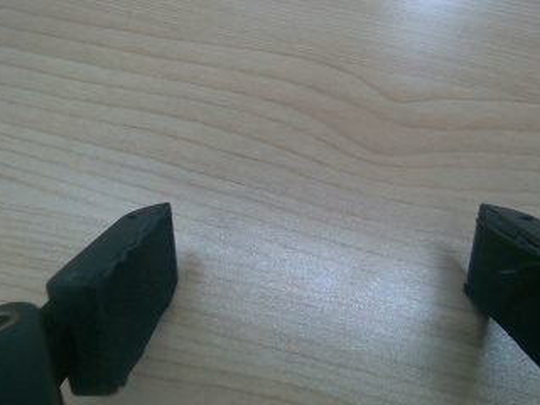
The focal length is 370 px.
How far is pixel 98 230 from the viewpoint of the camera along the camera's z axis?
0.368ft

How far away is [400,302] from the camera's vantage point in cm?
9.8

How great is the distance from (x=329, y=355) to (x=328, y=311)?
1.1cm

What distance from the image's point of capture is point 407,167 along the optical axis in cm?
11.7

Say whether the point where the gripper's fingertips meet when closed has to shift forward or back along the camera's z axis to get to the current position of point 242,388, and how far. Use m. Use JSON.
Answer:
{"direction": "back", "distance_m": 0.021}

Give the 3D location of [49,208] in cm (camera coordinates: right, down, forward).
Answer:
(-6.8, 0.2, 11.6)

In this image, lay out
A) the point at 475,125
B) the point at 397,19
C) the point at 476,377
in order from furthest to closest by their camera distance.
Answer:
the point at 397,19
the point at 475,125
the point at 476,377

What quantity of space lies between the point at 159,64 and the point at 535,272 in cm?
13.9

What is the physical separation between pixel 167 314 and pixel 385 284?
0.060 m

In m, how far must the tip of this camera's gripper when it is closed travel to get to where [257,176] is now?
0.025

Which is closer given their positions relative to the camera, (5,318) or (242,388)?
(5,318)

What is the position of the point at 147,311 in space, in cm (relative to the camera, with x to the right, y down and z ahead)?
(-2.5, 2.2, 7.6)

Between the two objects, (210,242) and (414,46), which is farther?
(414,46)

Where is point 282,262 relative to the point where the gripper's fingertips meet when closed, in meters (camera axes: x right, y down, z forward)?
(-0.012, 0.011, -0.007)

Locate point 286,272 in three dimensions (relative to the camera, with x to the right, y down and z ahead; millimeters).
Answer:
(5, 20, 104)

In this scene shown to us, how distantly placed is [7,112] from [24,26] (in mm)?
49

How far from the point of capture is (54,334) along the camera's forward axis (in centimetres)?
6.0

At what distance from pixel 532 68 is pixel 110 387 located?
6.69 inches

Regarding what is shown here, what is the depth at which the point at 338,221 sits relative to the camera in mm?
110

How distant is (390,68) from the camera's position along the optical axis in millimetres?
139

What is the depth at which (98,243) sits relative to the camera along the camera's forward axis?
72 millimetres

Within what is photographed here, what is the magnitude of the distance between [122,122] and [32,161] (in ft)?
0.101

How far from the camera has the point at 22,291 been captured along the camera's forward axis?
10.5 centimetres

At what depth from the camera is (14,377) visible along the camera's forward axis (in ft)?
0.161

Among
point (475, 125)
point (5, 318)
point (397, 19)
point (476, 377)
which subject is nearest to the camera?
point (5, 318)

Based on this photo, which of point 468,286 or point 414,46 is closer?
point 468,286

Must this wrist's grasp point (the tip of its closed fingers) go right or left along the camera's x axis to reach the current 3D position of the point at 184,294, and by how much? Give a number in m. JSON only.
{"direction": "left", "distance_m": 0.039}
